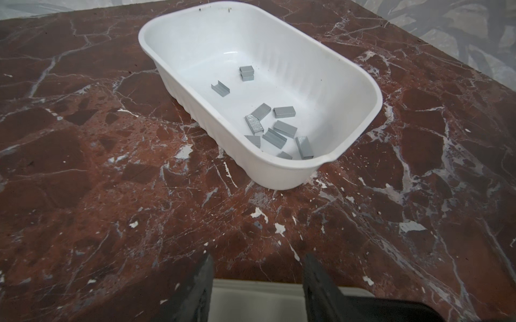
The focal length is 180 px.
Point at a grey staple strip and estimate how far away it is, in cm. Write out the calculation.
Pixel: (285, 129)
Opposite edges: (274, 124), (295, 133)
Size in the image = sqrt((295 - 274)^2 + (133 - 124)^2) = 23 px
Real size ≈ 2.7 cm
Distance = focal length * real size / size in the image = 180 * 2.7 / 23 = 21.1 cm
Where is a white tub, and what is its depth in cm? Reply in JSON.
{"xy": [199, 41], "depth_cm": 25.3}
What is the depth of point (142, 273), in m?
0.14
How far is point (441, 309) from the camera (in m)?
0.15
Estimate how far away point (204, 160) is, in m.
0.19
